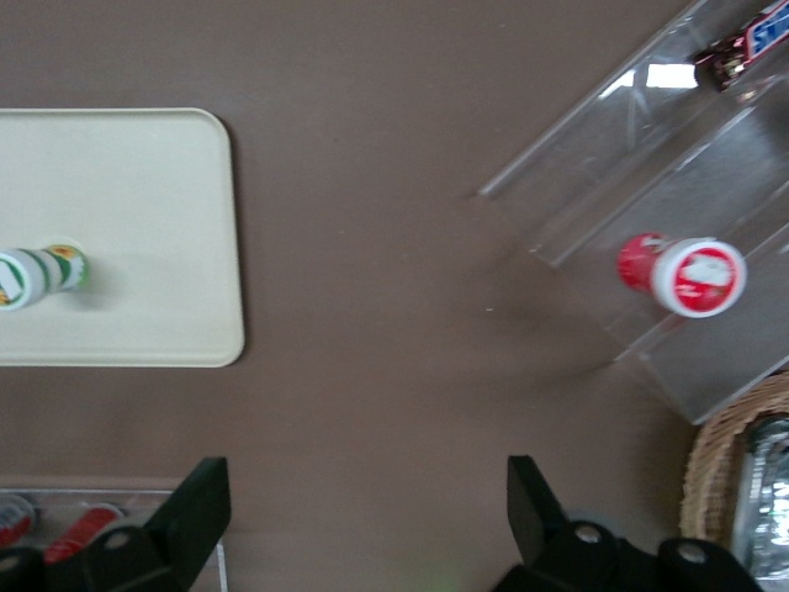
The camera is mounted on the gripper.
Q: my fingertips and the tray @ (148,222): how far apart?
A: Around 0.440 m
